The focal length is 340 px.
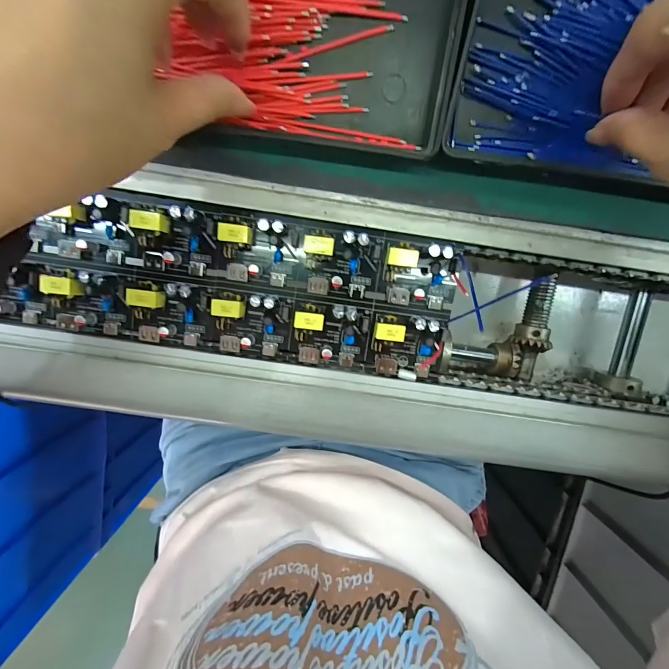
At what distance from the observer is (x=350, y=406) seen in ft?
0.743

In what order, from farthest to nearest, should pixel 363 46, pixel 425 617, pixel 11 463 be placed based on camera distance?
pixel 11 463 > pixel 425 617 > pixel 363 46

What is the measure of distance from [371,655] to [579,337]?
322 mm

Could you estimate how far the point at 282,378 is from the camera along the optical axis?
22.5cm

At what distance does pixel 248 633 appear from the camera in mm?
176

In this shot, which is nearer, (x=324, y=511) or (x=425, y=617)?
(x=425, y=617)

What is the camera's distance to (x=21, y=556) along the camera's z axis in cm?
55.5

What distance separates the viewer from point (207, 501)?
0.329m

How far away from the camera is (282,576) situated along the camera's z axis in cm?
20.7

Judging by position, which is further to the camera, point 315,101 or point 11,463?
point 11,463

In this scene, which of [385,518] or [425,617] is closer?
[425,617]

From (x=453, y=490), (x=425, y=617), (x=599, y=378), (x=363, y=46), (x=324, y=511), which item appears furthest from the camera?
(x=453, y=490)

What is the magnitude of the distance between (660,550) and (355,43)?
76.6 centimetres

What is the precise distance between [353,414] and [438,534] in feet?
0.379

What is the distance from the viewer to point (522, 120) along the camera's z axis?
187mm

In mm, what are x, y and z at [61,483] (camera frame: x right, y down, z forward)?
(-494, 269, 617)

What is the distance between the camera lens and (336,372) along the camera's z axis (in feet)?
0.762

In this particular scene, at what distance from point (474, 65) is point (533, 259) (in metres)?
0.117

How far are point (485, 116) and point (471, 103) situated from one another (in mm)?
11

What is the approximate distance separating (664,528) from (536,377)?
0.424 meters

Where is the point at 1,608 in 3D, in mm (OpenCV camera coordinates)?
(-509, 419, 522)

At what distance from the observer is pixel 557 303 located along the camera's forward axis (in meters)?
0.328

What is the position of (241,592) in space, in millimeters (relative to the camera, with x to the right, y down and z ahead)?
(-55, 154, 204)
